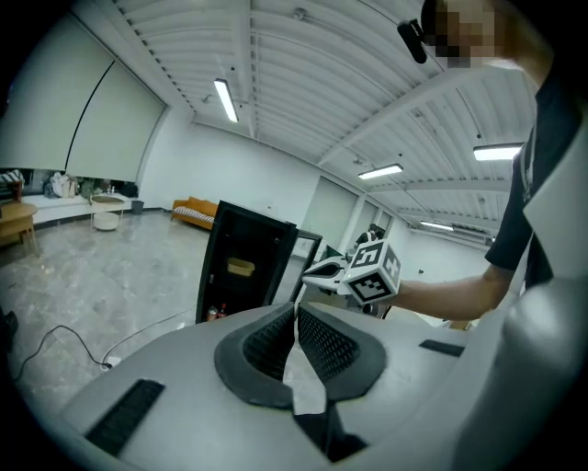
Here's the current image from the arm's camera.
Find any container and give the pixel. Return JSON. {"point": [242, 268]}
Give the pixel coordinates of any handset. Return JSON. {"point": null}
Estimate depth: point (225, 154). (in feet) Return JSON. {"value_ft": 10.9}
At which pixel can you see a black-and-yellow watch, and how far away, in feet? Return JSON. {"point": null, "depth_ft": null}
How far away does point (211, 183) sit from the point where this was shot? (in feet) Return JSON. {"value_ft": 11.1}
